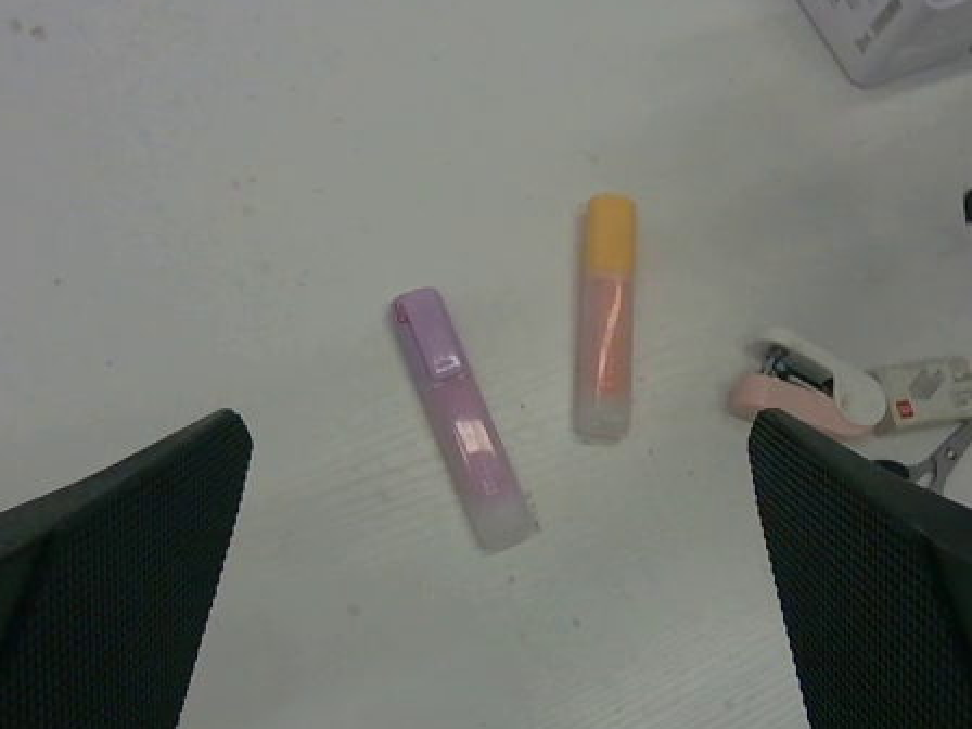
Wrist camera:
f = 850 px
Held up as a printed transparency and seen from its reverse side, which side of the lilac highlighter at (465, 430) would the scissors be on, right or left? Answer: left
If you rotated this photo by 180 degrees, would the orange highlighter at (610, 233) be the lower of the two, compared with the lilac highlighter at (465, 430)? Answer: yes
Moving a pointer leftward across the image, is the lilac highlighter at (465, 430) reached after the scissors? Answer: yes
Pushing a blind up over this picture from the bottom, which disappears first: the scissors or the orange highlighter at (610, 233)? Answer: the scissors
